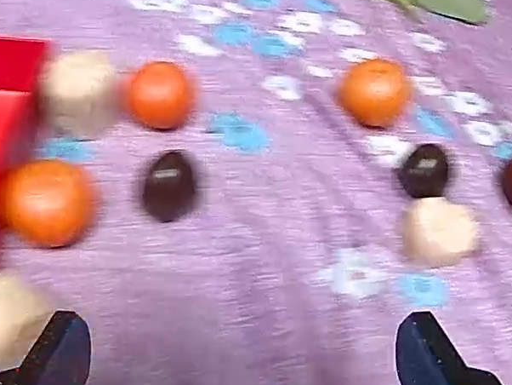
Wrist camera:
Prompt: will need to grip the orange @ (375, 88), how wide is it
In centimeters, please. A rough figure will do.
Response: 3 cm

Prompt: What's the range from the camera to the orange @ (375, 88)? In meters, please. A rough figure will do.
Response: 0.25 m

